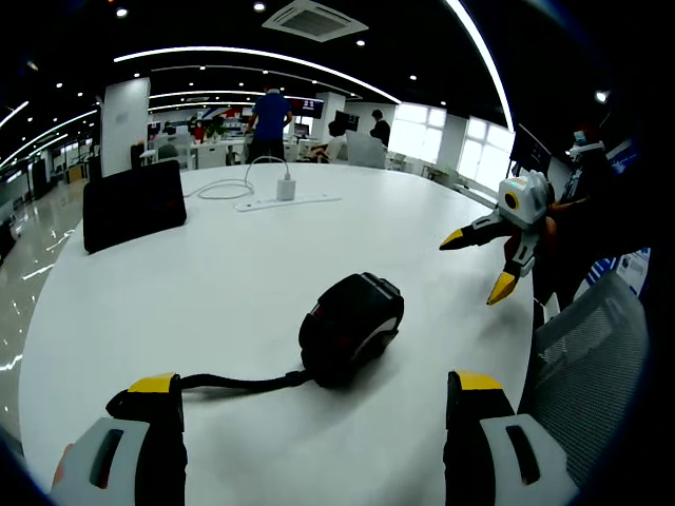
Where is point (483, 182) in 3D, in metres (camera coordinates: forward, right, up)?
(3.892, 3.593, 1.920)

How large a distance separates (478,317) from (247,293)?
1.044 feet

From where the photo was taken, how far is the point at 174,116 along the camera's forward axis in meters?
3.931

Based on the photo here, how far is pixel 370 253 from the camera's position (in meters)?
0.370

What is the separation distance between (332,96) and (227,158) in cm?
408.2

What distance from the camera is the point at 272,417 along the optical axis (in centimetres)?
13.8

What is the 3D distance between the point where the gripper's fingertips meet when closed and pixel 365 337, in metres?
0.037

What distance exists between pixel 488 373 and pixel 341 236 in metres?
0.326

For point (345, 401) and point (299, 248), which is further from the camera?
point (299, 248)

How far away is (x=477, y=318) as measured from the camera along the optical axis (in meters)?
0.266

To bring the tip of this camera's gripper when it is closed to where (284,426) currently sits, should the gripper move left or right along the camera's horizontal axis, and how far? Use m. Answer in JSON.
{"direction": "left", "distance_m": 0.034}

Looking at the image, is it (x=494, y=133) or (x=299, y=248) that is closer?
(x=299, y=248)

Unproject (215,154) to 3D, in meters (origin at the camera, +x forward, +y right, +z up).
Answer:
(2.648, -1.576, 1.622)

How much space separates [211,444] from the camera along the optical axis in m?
0.107

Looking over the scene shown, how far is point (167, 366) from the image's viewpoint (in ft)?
0.487

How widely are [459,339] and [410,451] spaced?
0.155m

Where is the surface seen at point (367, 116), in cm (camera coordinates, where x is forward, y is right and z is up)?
(550.2, 125.5, 449.9)

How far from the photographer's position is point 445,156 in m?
4.350

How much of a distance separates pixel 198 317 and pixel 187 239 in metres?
0.181

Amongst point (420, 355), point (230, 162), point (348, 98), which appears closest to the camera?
point (420, 355)

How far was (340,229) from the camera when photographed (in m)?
0.434

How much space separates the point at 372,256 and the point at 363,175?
2.753 feet

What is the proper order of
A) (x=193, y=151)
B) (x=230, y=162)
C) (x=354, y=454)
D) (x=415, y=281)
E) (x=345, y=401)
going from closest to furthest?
(x=354, y=454)
(x=345, y=401)
(x=415, y=281)
(x=193, y=151)
(x=230, y=162)

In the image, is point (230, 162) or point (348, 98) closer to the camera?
point (230, 162)

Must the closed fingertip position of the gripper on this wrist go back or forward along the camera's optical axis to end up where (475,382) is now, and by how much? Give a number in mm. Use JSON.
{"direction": "back", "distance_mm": 38}

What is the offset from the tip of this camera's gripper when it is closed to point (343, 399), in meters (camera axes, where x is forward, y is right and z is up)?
(0.046, 0.011, -0.050)

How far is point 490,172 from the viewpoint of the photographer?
3676mm
